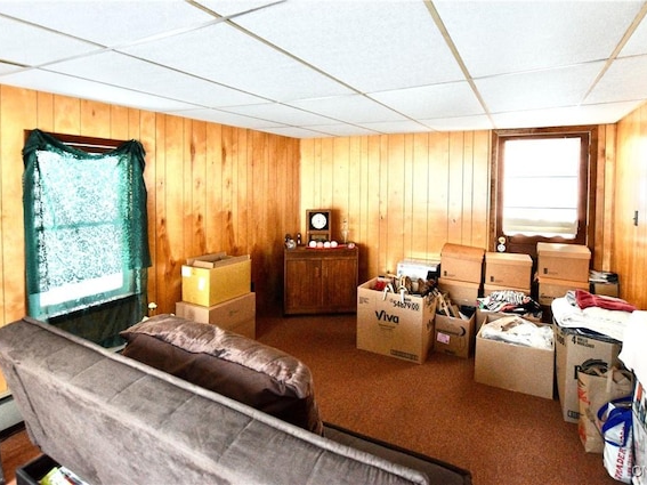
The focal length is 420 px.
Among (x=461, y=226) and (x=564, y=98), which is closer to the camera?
(x=564, y=98)

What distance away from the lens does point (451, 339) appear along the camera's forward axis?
3.71 meters

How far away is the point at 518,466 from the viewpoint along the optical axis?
2248mm

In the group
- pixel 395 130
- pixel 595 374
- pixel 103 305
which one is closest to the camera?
pixel 595 374

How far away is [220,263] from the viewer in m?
3.65

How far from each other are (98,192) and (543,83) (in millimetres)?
2904

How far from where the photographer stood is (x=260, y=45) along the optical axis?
173cm

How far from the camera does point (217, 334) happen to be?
1.57 meters

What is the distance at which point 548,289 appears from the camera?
366cm

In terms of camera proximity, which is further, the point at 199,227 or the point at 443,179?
the point at 443,179

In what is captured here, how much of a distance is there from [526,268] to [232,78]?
9.87ft

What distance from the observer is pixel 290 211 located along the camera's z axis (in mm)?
5151

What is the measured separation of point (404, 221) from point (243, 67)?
9.96 ft

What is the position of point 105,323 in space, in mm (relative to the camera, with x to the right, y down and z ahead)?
(-1590, 591, 3028)

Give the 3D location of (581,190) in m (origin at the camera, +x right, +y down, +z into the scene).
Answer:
(2.37, -0.48, 3.94)

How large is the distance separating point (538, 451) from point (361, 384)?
1197 millimetres

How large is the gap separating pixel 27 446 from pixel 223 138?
2.82 metres

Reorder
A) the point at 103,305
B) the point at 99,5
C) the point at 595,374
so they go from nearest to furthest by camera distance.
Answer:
the point at 99,5
the point at 595,374
the point at 103,305

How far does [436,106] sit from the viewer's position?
3.03m

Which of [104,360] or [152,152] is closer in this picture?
[104,360]

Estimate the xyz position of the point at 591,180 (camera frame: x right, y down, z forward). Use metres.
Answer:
(2.43, -0.56, 3.88)

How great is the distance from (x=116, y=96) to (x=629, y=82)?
3.04m

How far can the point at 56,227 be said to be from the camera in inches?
104
